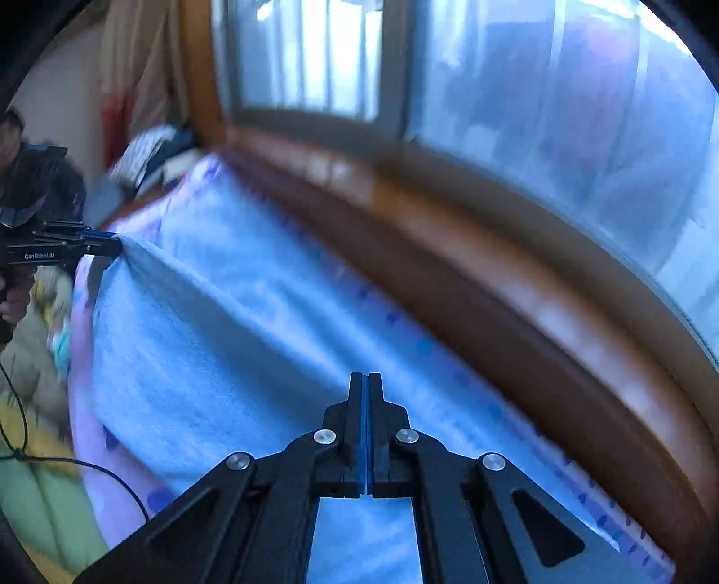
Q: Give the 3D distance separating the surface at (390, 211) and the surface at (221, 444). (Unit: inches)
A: 10.5 in
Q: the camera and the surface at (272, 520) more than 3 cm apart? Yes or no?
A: yes
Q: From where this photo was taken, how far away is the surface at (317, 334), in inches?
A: 10.0 in
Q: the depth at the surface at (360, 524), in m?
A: 0.162 m
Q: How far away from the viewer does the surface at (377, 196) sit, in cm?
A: 29.8 cm
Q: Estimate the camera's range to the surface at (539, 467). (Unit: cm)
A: 17.5 cm
